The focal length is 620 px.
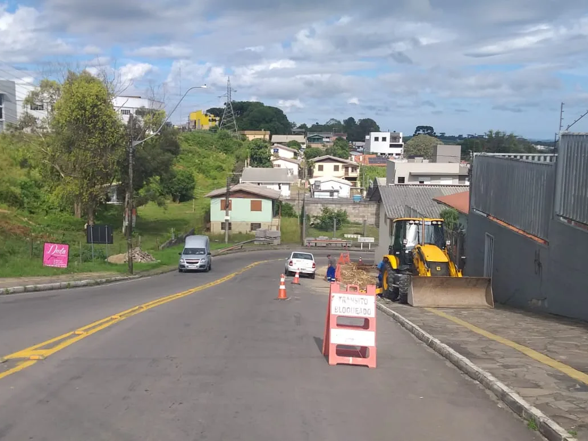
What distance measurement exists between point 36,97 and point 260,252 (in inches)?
950

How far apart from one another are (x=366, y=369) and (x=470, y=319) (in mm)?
6461

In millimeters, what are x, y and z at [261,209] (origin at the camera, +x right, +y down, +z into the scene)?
(-3588, -1258, 69286)

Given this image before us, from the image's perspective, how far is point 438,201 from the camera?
33.6 metres

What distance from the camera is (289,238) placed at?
69853 millimetres

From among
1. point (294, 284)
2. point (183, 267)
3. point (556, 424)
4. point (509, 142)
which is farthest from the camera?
point (509, 142)

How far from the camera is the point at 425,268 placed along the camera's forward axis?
20348 millimetres

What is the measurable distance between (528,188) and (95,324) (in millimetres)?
12895

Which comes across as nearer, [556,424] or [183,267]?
[556,424]

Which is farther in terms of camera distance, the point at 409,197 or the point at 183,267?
the point at 409,197

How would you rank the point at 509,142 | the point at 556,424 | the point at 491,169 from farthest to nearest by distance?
the point at 509,142 > the point at 491,169 > the point at 556,424

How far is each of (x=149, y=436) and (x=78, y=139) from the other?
41.5 metres

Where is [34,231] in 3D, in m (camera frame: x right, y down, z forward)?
(-16.82, 0.74, 39.53)

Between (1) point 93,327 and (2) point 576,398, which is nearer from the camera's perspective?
(2) point 576,398

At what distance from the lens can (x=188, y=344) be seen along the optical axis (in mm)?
11006

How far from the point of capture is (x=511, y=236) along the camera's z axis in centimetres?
1988

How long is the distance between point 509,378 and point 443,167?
202ft

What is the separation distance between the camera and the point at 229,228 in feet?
229

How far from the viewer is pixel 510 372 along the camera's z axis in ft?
29.5

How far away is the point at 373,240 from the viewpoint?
66523 mm

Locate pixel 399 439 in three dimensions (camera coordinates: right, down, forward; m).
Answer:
(1.05, 2.19, 6.35)

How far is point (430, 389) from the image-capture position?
8362mm

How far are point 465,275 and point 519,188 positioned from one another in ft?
27.3
